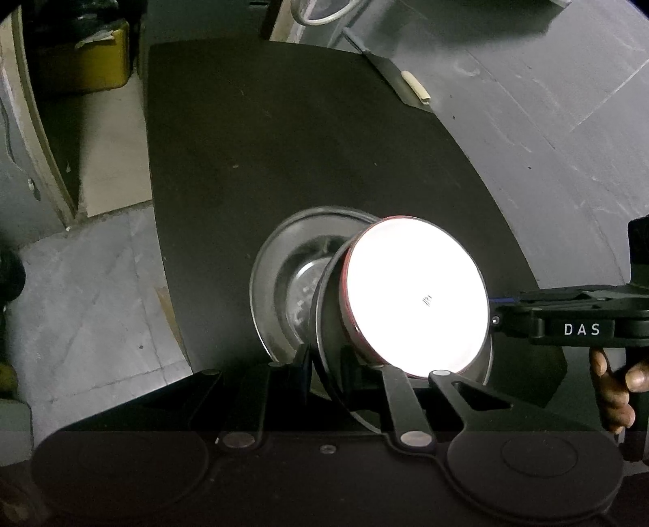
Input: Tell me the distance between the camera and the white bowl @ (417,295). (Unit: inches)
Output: Around 5.5 inches.
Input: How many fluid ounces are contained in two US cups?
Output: Two US cups contain 16 US fluid ounces.
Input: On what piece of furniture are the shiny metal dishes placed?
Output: On the dark table
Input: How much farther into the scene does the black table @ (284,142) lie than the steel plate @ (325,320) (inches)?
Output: Around 7.0 inches.
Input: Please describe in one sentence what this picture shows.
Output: The picture shows a dark table seen from above, with a round white object with a reddish rim over shiny metal dishes, a flat-bladed utensil near the far edge, and a black gripper in the foreground.
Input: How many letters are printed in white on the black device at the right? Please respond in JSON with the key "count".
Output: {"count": 3}
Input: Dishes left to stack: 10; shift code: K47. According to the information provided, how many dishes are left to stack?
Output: There are 10 dishes left to stack.
